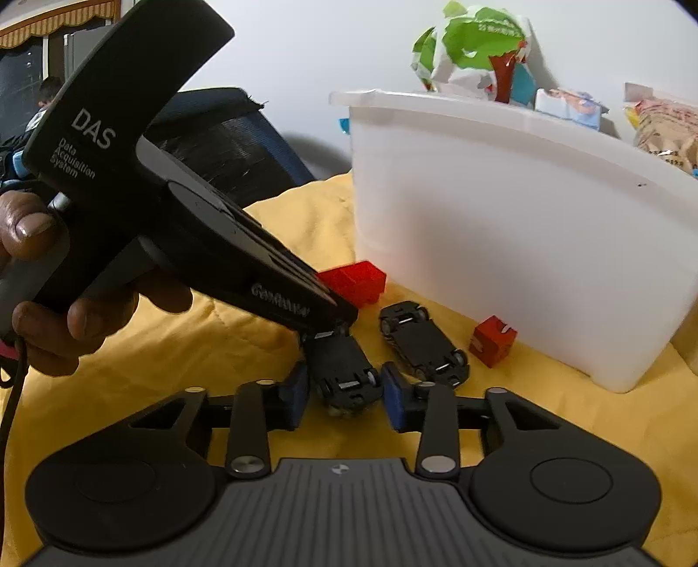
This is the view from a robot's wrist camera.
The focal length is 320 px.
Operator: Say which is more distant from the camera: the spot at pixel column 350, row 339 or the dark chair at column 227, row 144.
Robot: the dark chair at column 227, row 144
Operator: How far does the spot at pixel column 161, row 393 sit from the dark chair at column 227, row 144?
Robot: 87.5 cm
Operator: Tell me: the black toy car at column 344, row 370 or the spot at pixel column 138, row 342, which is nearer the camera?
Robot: the black toy car at column 344, row 370
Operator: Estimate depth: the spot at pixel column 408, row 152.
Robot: 17.7 cm
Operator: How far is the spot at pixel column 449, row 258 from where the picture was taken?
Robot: 19.9 cm
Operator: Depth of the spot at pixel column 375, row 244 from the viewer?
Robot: 23.8 cm
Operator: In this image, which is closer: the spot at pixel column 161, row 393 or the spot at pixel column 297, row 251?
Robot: the spot at pixel column 161, row 393
